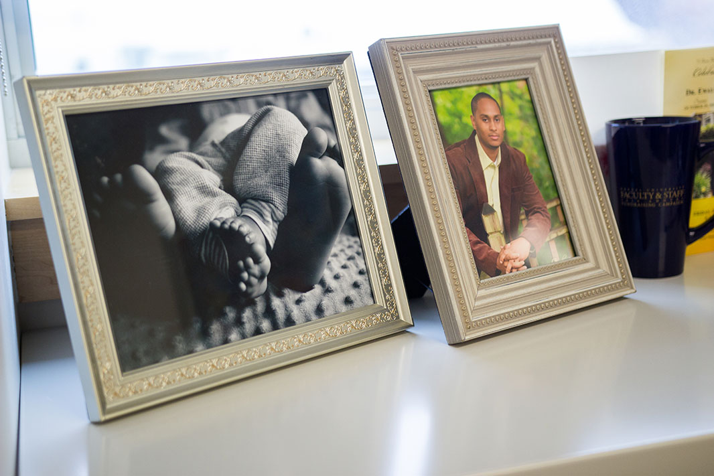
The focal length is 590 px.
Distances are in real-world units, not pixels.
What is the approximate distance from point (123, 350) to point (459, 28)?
799mm

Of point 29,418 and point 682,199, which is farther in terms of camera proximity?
point 682,199

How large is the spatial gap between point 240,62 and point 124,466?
41 cm

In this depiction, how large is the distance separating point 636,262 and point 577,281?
0.66 feet

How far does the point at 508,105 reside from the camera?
2.45 feet

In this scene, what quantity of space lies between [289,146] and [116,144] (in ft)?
0.58

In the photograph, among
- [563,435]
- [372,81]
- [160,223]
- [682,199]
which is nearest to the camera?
[563,435]

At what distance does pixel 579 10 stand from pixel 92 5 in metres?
0.84

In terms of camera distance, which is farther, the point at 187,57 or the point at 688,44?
the point at 688,44

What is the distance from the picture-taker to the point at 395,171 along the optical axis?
2.93 feet

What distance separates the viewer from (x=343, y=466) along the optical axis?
1.44ft

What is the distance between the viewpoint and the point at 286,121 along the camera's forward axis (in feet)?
2.12

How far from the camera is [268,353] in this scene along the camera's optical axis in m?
0.59

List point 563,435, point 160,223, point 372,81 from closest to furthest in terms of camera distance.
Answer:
1. point 563,435
2. point 160,223
3. point 372,81

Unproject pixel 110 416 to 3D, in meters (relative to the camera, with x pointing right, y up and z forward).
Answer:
(-0.22, -0.16, 0.52)

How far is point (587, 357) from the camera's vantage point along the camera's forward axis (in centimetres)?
61

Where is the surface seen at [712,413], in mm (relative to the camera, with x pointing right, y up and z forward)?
(297, -147, 490)

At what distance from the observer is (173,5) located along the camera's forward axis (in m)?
0.90

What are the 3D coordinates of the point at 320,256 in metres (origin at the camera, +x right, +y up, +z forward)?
(-0.04, -0.02, 0.64)

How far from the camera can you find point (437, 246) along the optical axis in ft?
2.13

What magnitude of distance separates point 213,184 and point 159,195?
0.18 feet

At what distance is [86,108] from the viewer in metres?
0.55

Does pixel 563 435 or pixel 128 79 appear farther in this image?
pixel 128 79
